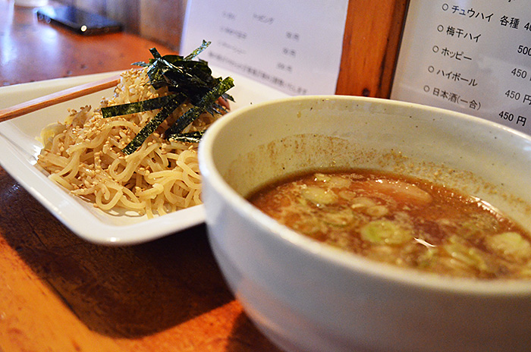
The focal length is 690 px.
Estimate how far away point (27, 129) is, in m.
0.565
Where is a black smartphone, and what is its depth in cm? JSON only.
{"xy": [78, 20], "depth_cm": 96.7}
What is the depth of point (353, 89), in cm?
58.8
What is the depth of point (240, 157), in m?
0.389
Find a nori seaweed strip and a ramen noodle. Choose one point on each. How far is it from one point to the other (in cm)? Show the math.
Nori seaweed strip: pixel (136, 106), depth ≈ 53.7 cm
Ramen noodle: pixel (116, 170), depth ≈ 52.6 cm
Difference in the image plane ≈ 5.2 cm
Depth difference = 53.7 - 52.6 = 1.1 cm
Total distance = √(difference in the image plane² + depth difference²) = √(5.2² + 1.1²) = 5.3 cm
